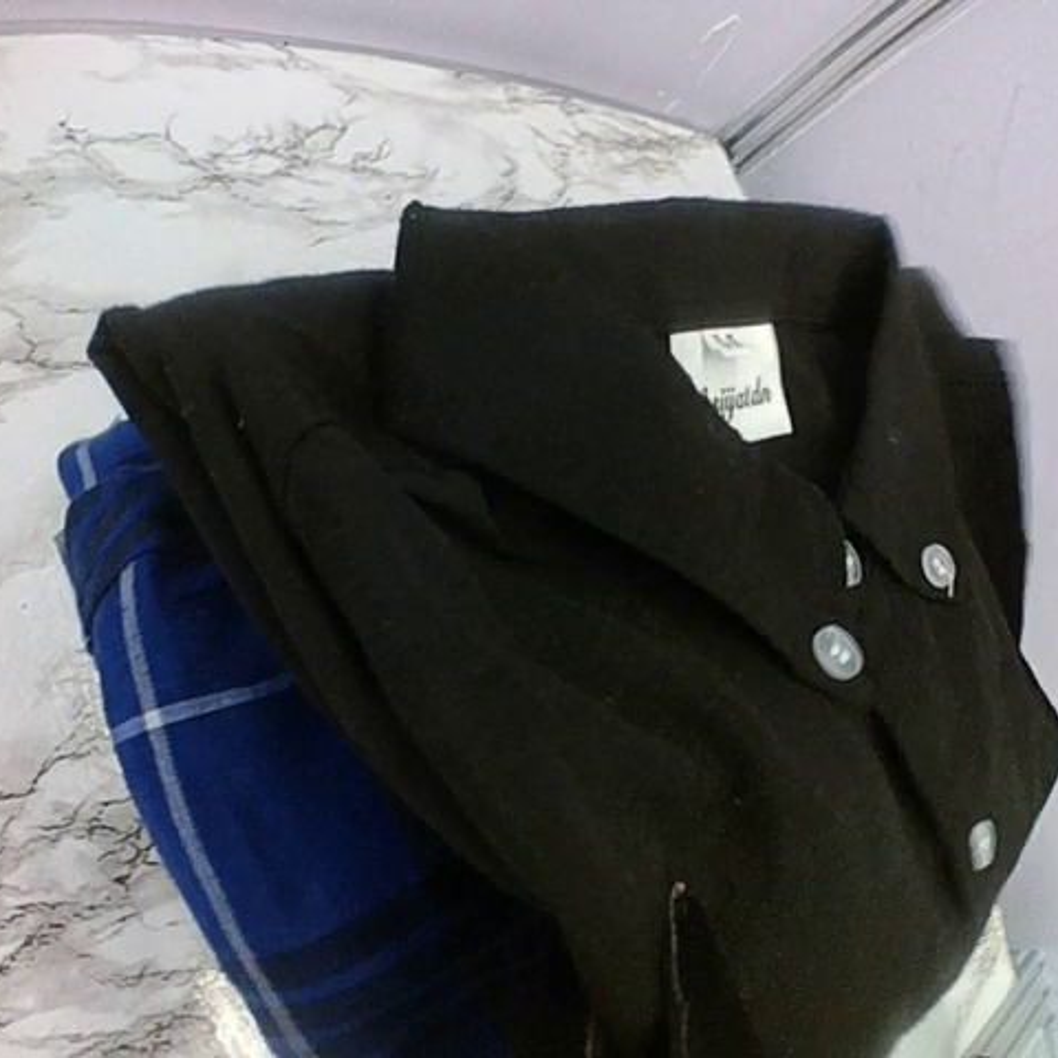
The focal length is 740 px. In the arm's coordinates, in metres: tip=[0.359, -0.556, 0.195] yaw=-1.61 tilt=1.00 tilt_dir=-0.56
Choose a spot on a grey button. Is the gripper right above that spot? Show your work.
Grey button: at (836, 651)
Spot straight below the gripper: (323, 861)
Error right in the image ≈ 0.062 m
Error up in the image ≈ 0.050 m
Image right, in the arm's axes = (cos(yaw), sin(yaw)) = (cos(-1.61), sin(-1.61)) = (-0.039, -0.999)
Image up, in the arm's axes = (-sin(yaw), cos(yaw)) = (0.999, -0.039)
Move = error right × image right + error up × image up = 0.062 × (-0.039, -0.999) + 0.050 × (0.999, -0.039) = (0.048, -0.064) m
New position = tip + move = (0.359, -0.556) + (0.048, -0.064) = (0.407, -0.620) m
Distance to move = √(0.048² + (-0.064)²) = 0.080 m
Lined up (within 0.02 m)? 0.080 ≥ 0.02, so no
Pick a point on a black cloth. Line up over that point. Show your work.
Black cloth: at (510, 549)
Spot straight below the gripper: (323, 861)
Error right in the image ≈ -0.010 m, after correcting for the viewing angle (in raw pixels, the point is right of the landing spot)
Error up in the image ≈ 0.062 m
Image right, in the arm's axes = (cos(yaw), sin(yaw)) = (cos(-1.61), sin(-1.61)) = (-0.039, -0.999)
Image up, in the arm's axes = (-sin(yaw), cos(yaw)) = (0.999, -0.039)
Move = error right × image right + error up × image up = -0.010 × (-0.039, -0.999) + 0.062 × (0.999, -0.039) = (0.062, 0.008) m
New position = tip + move = (0.359, -0.556) + (0.062, 0.008) = (0.421, -0.548) m
Distance to move = √(0.062² + 0.008²) = 0.063 m
Already lined up (within 0.02 m)? 0.063 ≥ 0.02, so no
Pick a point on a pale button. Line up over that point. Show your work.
Pale button: at (940, 567)
Spot straight below the gripper: (323, 861)
Error right in the image ≈ 0.099 m
Error up in the image ≈ 0.075 m
Image right, in the arm's axes = (cos(yaw), sin(yaw)) = (cos(-1.61), sin(-1.61)) = (-0.039, -0.999)
Image up, in the arm's axes = (-sin(yaw), cos(yaw)) = (0.999, -0.039)
Move = error right × image right + error up × image up = 0.099 × (-0.039, -0.999) + 0.075 × (0.999, -0.039) = (0.071, -0.102) m
New position = tip + move = (0.359, -0.556) + (0.071, -0.102) = (0.430, -0.658) m
Distance to move = √(0.071² + (-0.102)²) = 0.124 m
Already lined up (within 0.02 m)? 0.124 ≥ 0.02, so no
